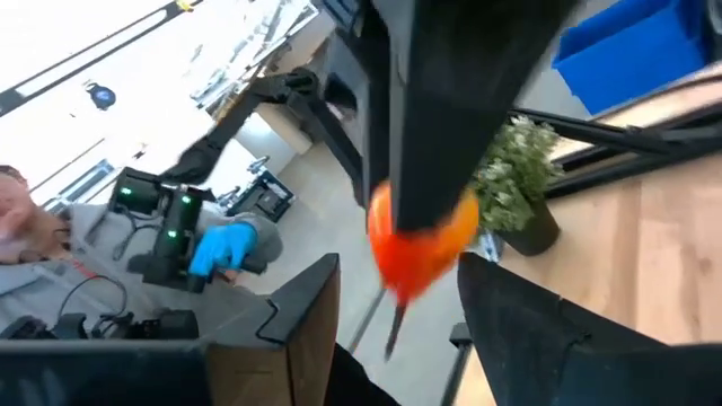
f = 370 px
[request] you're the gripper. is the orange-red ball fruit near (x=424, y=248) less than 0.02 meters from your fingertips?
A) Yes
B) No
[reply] A
